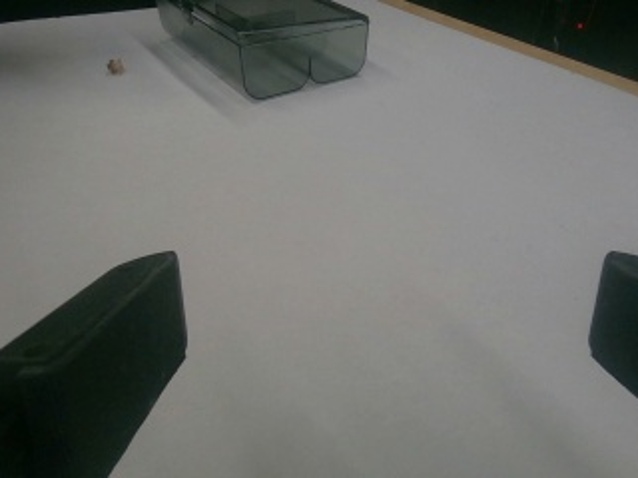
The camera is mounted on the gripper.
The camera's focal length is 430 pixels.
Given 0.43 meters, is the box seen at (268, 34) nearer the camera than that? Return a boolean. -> True
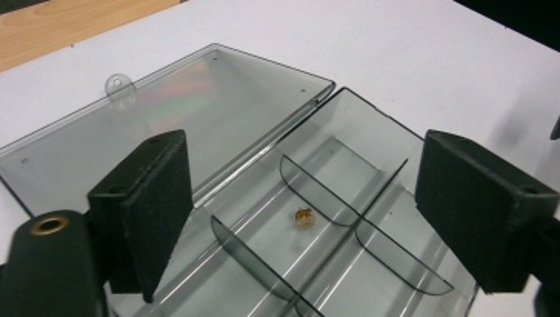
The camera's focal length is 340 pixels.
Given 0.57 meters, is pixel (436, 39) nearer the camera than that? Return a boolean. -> True
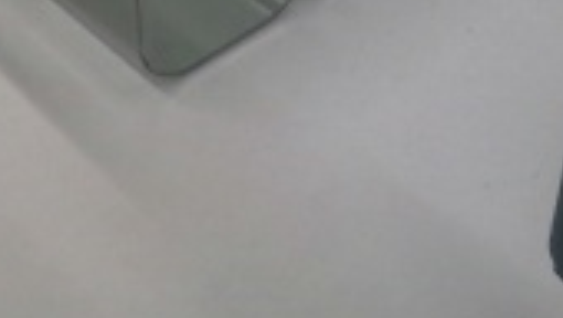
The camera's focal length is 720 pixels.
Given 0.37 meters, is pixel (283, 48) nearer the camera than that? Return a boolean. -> True
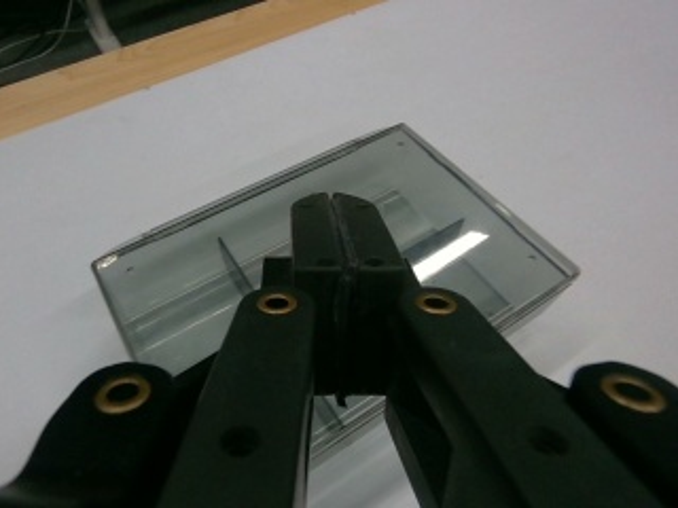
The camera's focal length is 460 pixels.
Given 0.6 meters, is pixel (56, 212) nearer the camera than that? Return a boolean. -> True
